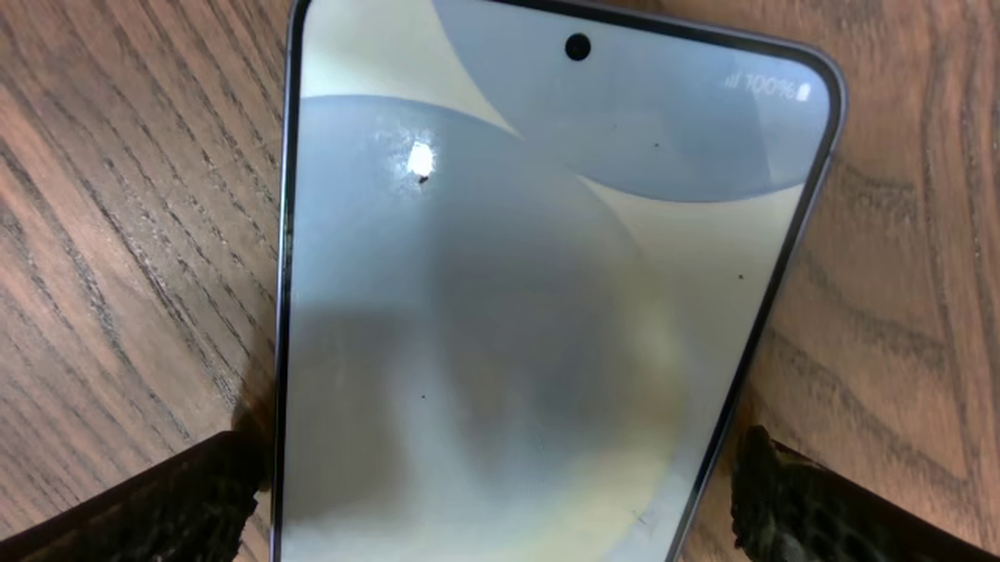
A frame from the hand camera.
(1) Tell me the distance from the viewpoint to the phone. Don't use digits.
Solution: Three inches.
